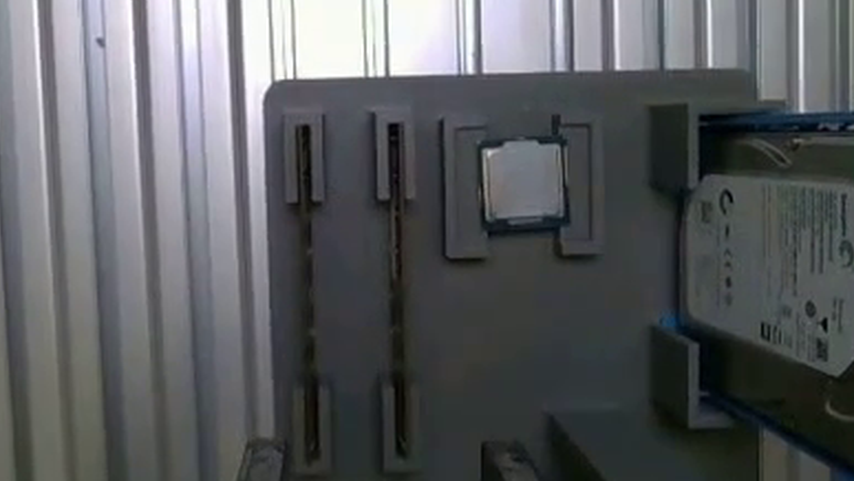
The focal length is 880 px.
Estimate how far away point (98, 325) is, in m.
0.373
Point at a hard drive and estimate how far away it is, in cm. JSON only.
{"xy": [844, 327], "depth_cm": 25.6}
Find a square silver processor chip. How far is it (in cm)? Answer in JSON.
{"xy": [521, 168], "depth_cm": 35.3}
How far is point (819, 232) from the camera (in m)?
0.266
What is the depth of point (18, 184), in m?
0.370
